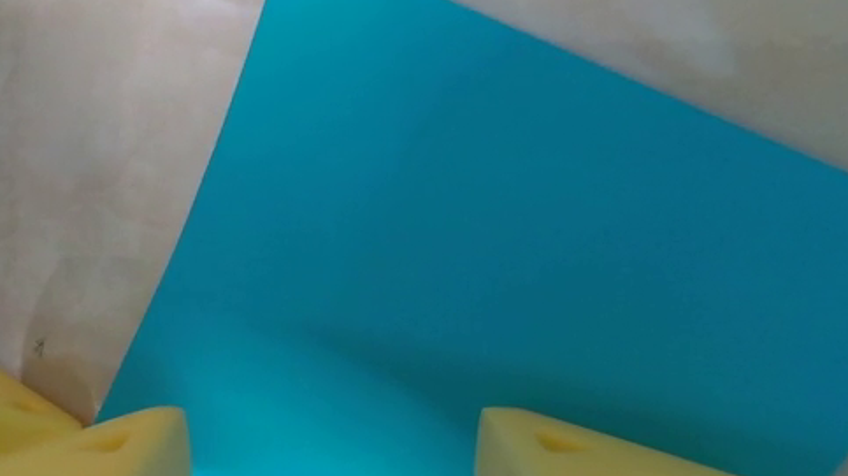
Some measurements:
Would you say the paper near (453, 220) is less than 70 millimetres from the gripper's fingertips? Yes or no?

yes

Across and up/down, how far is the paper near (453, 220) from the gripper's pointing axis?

right by 17 millimetres / up by 25 millimetres

